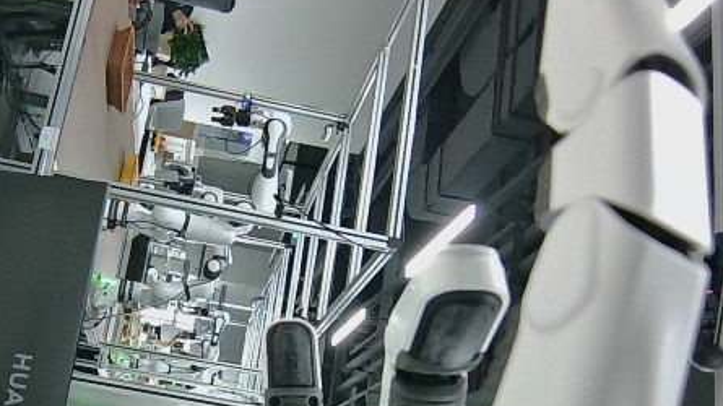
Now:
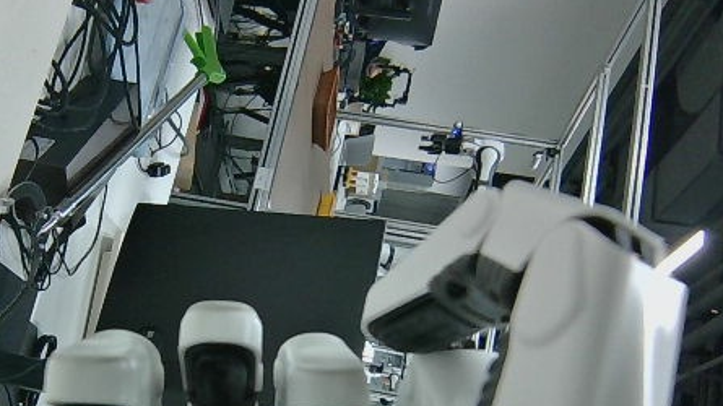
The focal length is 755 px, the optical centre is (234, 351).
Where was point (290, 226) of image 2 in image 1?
[11, 185]
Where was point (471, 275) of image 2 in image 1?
moved
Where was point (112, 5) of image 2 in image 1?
out of view
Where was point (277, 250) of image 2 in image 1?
out of view
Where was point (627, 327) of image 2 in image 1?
moved
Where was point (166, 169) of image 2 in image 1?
out of view
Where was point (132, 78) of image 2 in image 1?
out of view
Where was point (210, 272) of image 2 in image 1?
out of view
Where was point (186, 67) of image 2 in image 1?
out of view
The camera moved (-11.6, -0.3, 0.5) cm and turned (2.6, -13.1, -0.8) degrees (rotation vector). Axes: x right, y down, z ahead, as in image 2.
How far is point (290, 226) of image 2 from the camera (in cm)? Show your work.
In image 1: (11, 185)
Lens distortion: small
Corrected for the turn = (11, 185) rotated by (-2.6, 13.1, 0.8) degrees = (193, 225)
Parallax in x = 193 - 290 = -97 px
Pixels from centre = 193 - 234 = -41 px
Depth = (focal length · move right - pixels from centre · move ahead) / parallax = (755 · (-11.6) - (-41) · 0.5) / (-97) = (-8758 - (-20.5)) / (-97) = -8737.5 / (-97) = 90.1 cm
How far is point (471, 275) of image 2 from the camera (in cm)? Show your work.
In image 1: it moved, so can't triangulate
Depth ≈ 12.5 cm
